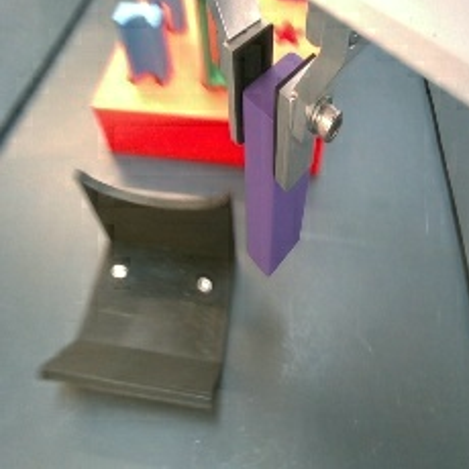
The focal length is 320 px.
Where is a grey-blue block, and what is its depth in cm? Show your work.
Position in the image: (139, 23)
Edge pixels: (125, 45), (163, 39)
Apparent span = √((163 - 125)² + (45 - 39)²) = 38 px
Actual span ≈ 3.8 cm
Depth = focal length · actual span / apparent span = 320 · 3.8 / 38 = 32.0 cm
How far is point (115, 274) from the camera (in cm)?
27.2
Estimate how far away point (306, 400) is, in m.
0.241
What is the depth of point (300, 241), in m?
0.302
